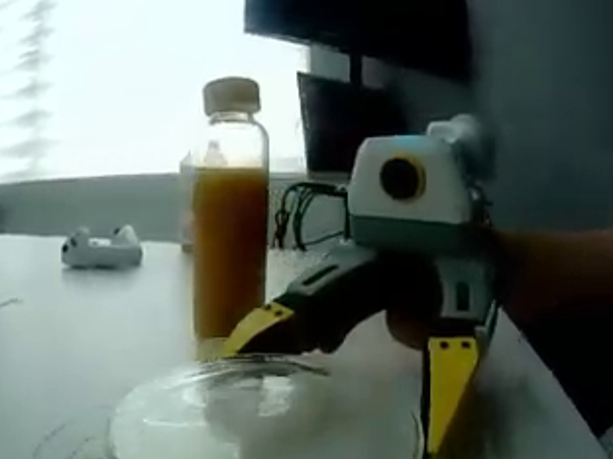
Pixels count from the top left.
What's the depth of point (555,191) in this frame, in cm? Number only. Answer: 99.8
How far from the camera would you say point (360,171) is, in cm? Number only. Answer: 23.8
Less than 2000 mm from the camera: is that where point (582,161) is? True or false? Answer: True.
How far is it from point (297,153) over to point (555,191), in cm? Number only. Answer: 77.7
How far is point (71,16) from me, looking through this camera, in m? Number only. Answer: 1.430
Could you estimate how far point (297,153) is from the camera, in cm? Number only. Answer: 129.6
